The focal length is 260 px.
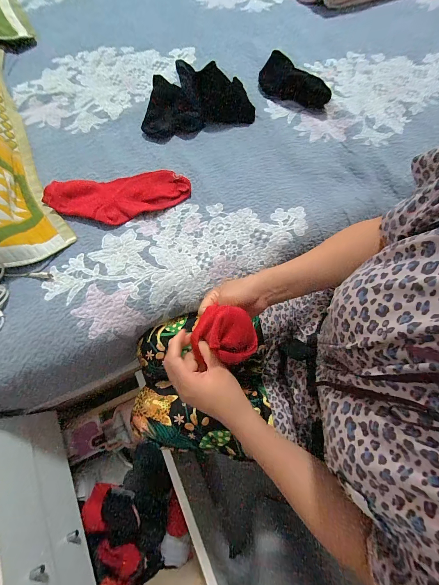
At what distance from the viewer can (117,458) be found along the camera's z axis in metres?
0.59

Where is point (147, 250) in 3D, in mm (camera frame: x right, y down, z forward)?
(-123, -72, 439)

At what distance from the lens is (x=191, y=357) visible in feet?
1.09

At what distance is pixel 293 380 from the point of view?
16.41 inches

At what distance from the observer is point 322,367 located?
297mm

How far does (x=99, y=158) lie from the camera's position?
50.4 centimetres

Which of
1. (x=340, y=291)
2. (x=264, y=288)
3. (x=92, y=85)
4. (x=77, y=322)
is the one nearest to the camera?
(x=340, y=291)

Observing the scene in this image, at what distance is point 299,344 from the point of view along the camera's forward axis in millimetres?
408

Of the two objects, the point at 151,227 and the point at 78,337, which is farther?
the point at 151,227

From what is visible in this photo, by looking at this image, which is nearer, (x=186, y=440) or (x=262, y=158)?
(x=186, y=440)

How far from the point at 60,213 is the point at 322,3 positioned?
753mm

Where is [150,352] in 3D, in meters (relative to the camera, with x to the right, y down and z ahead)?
(-0.115, 0.099, 0.425)

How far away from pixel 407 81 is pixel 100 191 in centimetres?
65.8

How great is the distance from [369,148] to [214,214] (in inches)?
12.69

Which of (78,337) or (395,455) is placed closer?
(395,455)

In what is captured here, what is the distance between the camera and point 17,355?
0.37 meters

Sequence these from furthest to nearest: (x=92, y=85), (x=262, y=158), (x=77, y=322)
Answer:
(x=92, y=85)
(x=262, y=158)
(x=77, y=322)

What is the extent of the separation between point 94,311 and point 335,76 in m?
0.68

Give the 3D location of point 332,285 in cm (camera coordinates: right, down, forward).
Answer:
(16.1, -1.0, 36.4)

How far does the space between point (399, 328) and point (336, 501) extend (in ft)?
0.68

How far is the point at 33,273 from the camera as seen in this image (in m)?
0.41

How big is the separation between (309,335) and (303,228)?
0.611 ft

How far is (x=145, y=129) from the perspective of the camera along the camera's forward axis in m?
0.51
